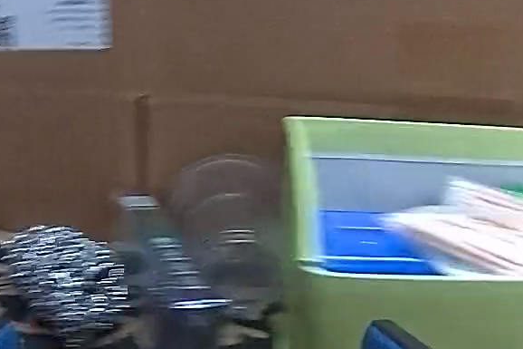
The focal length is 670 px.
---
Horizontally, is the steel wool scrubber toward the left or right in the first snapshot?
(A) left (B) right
(A) left
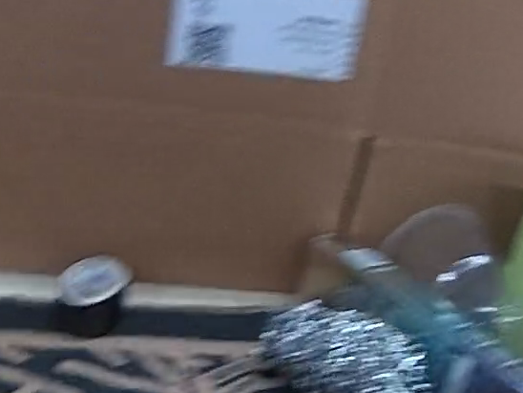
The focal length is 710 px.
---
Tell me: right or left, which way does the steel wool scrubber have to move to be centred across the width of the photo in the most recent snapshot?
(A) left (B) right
(A) left
